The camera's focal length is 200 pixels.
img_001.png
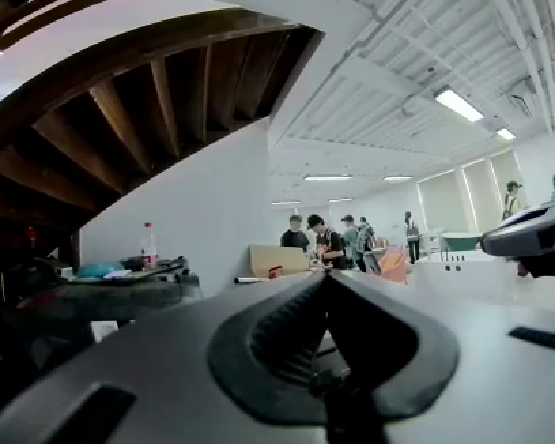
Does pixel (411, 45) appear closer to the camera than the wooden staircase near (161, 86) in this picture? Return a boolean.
False
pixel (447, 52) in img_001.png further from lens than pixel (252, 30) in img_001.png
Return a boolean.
True
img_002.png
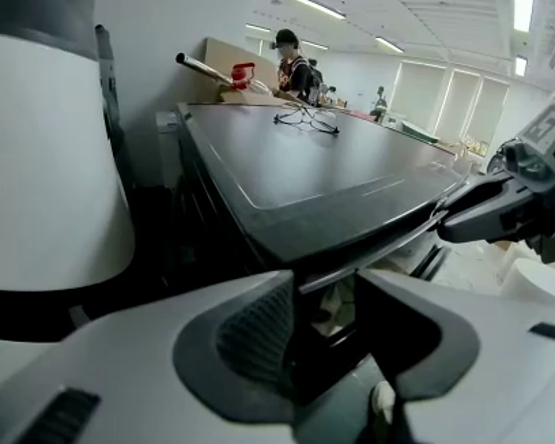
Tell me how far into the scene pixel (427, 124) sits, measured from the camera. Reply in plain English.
In this image, the depth of pixel (427, 124) is roughly 4.24 meters.
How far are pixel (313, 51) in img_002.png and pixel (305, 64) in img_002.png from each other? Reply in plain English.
Pixel (305, 64) in img_002.png lies at a distance from pixel (313, 51) in img_002.png of about 4.34 meters.
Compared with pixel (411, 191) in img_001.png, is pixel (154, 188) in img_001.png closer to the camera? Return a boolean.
True
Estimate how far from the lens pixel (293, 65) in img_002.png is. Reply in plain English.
Pixel (293, 65) in img_002.png lies at roughly 1.76 meters from the camera.
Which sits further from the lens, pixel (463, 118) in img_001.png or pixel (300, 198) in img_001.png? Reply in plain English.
Seen from the camera, of pixel (300, 198) in img_001.png and pixel (463, 118) in img_001.png the further one is pixel (300, 198) in img_001.png.
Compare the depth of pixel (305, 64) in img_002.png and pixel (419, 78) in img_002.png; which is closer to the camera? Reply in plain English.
Of the two, pixel (305, 64) in img_002.png and pixel (419, 78) in img_002.png, the one nearest the camera is pixel (305, 64) in img_002.png.
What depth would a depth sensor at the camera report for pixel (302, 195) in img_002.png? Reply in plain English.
From the lens, pixel (302, 195) in img_002.png is about 0.16 meters away.
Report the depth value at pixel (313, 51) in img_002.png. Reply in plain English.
The camera's distance to pixel (313, 51) in img_002.png comes out to 4.54 meters.
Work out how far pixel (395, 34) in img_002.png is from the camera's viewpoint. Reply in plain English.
The distance from the camera to pixel (395, 34) in img_002.png is 2.90 meters.
